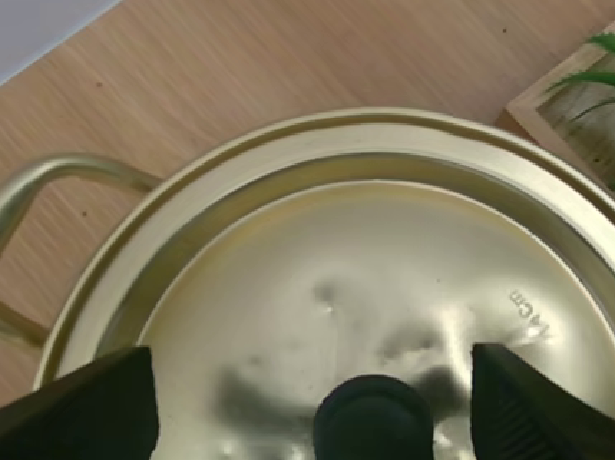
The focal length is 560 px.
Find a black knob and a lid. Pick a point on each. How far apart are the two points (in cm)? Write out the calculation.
Black knob: pixel (372, 424), depth ≈ 11.5 cm
Lid: pixel (337, 247), depth ≈ 14.6 cm
Offset across the image ≈ 3.7 cm
Depth offset = 14.6 − 11.5 = 3.1 cm
Total distance = √(offset across the image² + depth offset²) = √(3.7² + 3.1²) = 4.8 cm
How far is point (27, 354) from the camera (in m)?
0.211
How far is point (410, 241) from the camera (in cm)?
14.7
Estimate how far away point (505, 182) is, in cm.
14.8
